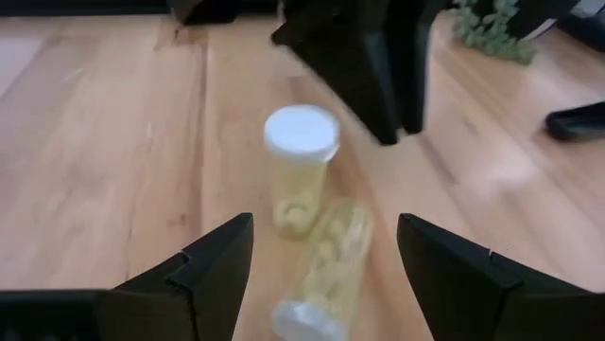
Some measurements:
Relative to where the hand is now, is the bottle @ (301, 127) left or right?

left

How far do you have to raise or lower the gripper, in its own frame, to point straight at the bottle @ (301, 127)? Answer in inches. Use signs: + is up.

1.3

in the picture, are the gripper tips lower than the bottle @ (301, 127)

yes

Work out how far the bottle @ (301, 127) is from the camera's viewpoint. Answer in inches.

4.3

